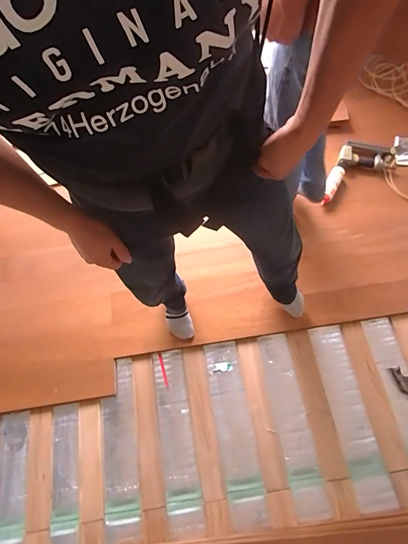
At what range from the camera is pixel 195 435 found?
1231mm

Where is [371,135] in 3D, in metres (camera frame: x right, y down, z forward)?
(0.888, -0.726, 1.738)

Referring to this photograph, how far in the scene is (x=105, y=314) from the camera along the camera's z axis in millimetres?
1432

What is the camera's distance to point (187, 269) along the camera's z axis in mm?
1520

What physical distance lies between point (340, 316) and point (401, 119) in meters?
1.185

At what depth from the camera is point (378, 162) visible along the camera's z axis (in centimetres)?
164.6

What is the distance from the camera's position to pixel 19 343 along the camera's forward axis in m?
1.395

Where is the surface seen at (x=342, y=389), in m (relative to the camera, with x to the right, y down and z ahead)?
(0.539, 0.458, 1.274)

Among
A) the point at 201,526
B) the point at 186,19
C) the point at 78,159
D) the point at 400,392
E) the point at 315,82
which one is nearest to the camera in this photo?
the point at 186,19

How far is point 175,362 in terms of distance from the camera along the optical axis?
52.71 inches

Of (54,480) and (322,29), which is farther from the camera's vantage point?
(54,480)

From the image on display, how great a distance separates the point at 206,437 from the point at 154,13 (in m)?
1.284

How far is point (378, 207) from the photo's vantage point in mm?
1569

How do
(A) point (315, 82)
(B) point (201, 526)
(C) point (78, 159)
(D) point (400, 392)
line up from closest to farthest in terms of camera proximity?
1. (C) point (78, 159)
2. (A) point (315, 82)
3. (B) point (201, 526)
4. (D) point (400, 392)

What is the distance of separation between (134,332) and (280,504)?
817mm

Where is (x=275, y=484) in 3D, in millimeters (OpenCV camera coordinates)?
(252, 747, 1152)

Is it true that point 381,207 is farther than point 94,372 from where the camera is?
Yes

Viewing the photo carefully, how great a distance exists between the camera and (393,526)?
1117 mm

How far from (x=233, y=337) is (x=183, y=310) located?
238mm

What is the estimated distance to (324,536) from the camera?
3.634 ft

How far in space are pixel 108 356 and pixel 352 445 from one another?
0.988m

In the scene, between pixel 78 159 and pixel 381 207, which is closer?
pixel 78 159

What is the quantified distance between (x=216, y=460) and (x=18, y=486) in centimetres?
73.0
